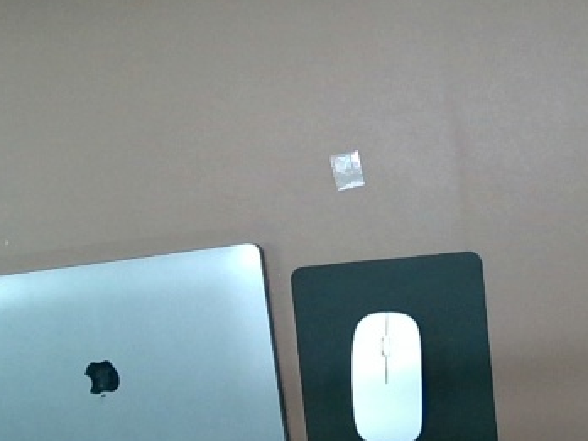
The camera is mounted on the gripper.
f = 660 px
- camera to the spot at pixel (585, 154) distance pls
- It's roughly 0.51 m from the lens.
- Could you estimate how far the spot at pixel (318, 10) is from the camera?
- Looks like 0.56 m.
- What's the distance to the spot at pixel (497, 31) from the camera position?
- Looks like 0.53 m.
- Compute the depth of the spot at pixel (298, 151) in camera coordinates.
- Roughly 0.56 m.
